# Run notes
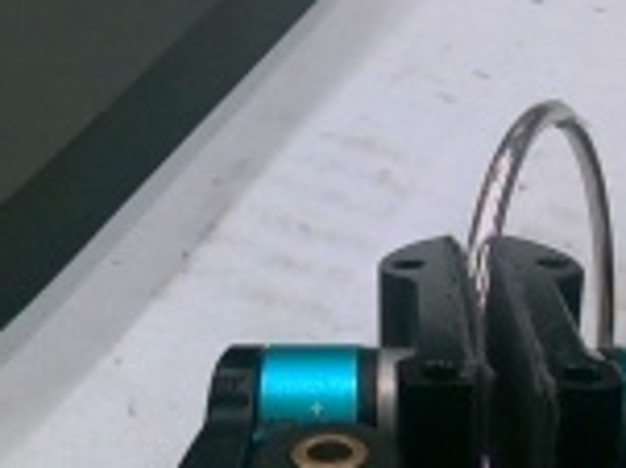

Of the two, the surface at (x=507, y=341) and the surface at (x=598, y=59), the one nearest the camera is the surface at (x=507, y=341).
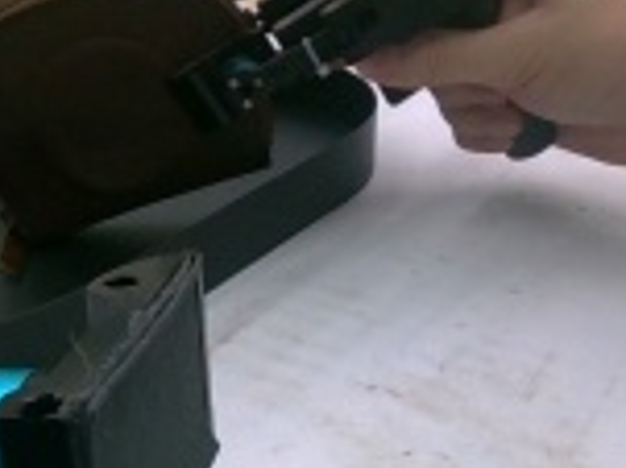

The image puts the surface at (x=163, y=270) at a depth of 10.2 centimetres.
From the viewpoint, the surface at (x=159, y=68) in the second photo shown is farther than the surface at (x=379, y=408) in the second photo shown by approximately 5.7 centimetres.
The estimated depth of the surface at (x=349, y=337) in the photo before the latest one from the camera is 19.8 centimetres.
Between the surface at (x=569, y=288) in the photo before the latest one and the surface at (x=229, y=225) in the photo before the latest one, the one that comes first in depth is the surface at (x=569, y=288) in the photo before the latest one.
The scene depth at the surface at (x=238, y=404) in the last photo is 27.0 centimetres.
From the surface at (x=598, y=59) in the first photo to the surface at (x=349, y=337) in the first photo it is 12.5 centimetres.
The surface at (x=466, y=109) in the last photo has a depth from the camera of 36.1 centimetres.
